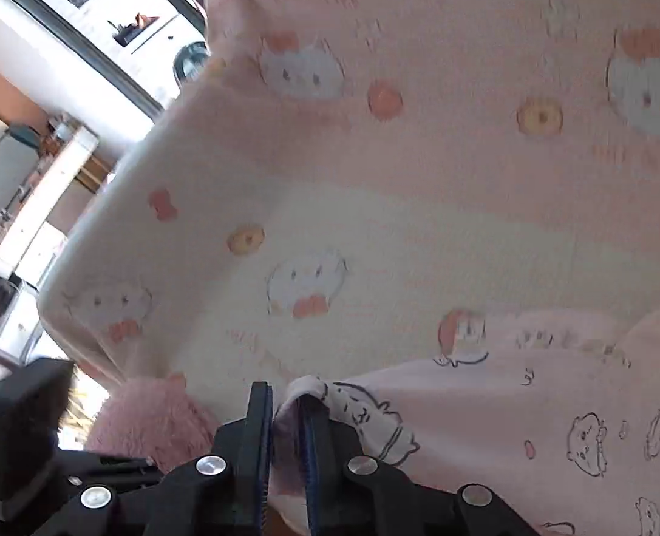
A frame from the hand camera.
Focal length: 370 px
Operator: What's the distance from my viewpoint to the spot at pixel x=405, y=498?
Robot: 7 centimetres.
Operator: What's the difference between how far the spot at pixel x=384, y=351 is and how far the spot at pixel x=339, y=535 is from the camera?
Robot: 29 centimetres.
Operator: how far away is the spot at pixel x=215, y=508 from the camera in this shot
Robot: 6 centimetres.
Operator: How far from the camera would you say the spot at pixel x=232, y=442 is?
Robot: 9 centimetres.
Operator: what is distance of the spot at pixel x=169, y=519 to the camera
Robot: 5 centimetres.
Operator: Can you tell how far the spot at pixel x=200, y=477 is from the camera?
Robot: 7 centimetres.
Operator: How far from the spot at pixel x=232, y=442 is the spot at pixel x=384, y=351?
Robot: 28 centimetres.
